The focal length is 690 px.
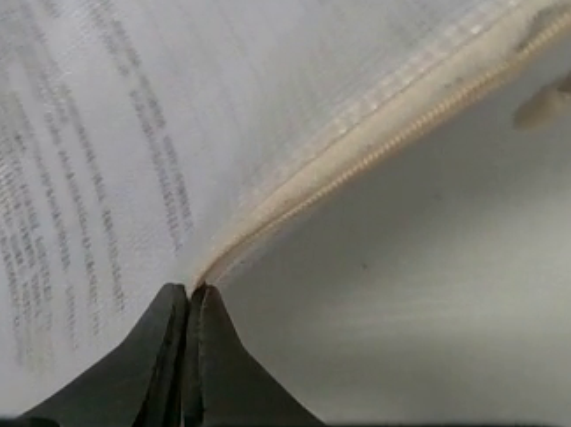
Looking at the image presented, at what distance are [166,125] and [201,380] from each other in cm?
18.8

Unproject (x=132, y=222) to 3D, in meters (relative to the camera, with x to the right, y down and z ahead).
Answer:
(-0.061, 0.004, 0.269)

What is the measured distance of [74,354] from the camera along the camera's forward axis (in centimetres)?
27.3

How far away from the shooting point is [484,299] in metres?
0.264

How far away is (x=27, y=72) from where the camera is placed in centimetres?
28.1

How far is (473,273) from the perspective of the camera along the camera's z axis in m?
0.264

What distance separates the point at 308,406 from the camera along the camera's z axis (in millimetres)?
271

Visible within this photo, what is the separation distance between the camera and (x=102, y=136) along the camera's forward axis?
273mm

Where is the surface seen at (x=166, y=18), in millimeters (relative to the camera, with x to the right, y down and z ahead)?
(-48, -77, 270)

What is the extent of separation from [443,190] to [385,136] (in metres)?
0.115

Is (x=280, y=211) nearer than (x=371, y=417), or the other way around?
(x=280, y=211)

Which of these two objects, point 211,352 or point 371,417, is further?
point 371,417

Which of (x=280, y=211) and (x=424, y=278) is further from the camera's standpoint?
(x=424, y=278)

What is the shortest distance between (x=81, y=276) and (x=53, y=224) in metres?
0.025

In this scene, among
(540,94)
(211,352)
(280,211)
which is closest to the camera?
(211,352)

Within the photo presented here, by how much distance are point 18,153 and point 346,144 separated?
17.9 centimetres

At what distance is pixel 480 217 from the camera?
0.264 meters

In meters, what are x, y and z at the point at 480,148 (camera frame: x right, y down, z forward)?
(0.072, -0.024, 0.264)

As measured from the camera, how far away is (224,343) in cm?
10.7

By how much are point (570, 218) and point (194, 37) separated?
0.156 m

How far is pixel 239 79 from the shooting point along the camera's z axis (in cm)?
26.1

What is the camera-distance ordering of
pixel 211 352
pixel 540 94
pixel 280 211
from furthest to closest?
pixel 540 94
pixel 280 211
pixel 211 352

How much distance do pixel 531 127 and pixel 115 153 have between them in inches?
6.25
